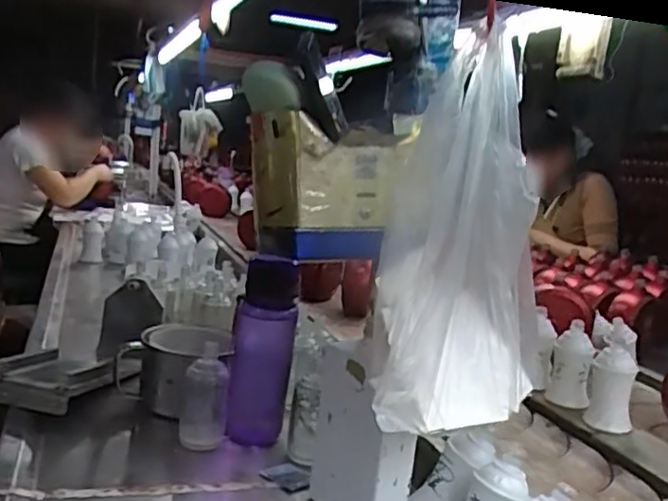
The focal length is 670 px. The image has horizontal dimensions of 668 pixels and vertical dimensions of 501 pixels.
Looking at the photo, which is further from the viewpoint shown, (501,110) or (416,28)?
(416,28)

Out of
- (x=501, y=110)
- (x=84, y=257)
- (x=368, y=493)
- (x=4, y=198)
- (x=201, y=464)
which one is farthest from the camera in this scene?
(x=4, y=198)

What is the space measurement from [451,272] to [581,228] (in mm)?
1813

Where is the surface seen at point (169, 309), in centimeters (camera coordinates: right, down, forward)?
(-28.9, 10.4, 117.4)

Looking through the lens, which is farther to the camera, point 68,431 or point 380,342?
point 68,431

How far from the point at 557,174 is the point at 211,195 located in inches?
53.65

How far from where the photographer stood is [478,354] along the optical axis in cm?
54.8

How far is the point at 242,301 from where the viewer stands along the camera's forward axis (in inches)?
31.63

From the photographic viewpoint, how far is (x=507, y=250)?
1.834 ft

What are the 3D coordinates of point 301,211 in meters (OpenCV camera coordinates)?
(-0.030, -0.036, 0.610)

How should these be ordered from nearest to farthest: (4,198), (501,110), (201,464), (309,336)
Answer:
(501,110), (201,464), (309,336), (4,198)

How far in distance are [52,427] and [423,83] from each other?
1.925 ft

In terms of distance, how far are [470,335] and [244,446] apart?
0.385 meters

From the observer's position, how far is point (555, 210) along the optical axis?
2.135 m

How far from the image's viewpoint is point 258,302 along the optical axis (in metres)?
0.808

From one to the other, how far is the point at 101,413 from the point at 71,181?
1.750 meters

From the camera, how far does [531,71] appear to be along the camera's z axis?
175.1 centimetres

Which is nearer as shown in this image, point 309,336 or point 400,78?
point 400,78

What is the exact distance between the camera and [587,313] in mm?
1223

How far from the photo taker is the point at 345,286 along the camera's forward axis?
4.480ft

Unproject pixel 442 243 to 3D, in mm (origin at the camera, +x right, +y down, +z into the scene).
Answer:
(88, -6, 543)

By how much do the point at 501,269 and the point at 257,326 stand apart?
36.7 centimetres

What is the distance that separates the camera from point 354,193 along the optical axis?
62.2cm
